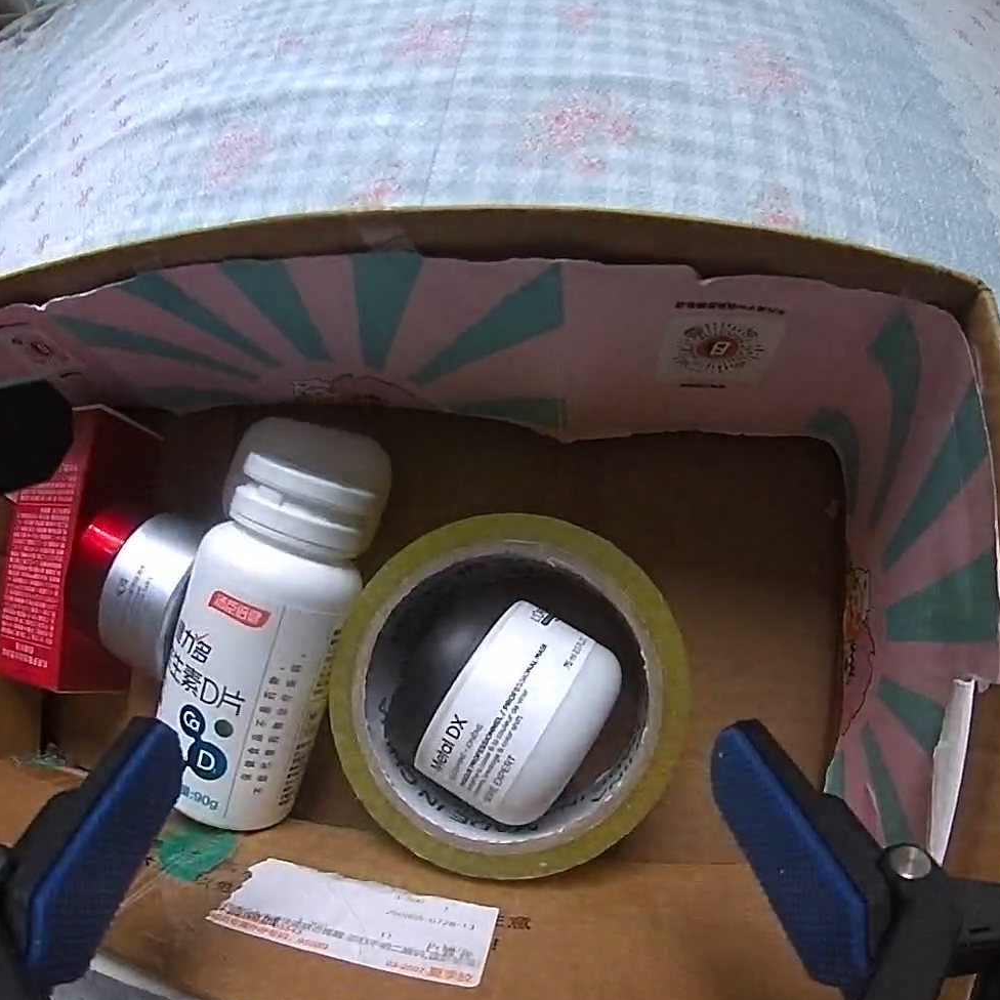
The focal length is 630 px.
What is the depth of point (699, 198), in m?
0.20
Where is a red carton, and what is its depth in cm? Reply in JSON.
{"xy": [51, 566], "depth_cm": 19.1}
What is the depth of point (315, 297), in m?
0.15
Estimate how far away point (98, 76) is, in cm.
31.8
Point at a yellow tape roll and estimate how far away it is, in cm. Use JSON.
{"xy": [506, 837], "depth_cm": 15.1}
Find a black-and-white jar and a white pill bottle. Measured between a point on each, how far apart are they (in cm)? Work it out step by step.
Black-and-white jar: at (512, 704), depth: about 14.2 cm
White pill bottle: at (262, 637), depth: about 15.4 cm
Difference in the image plane: about 6.3 cm
Depth difference = 15.4 - 14.2 = 1.2 cm
Straight-line distance = sqrt(difference in the image plane^2 + depth difference^2) = sqrt(6.3^2 + 1.2^2) = 6.4 cm
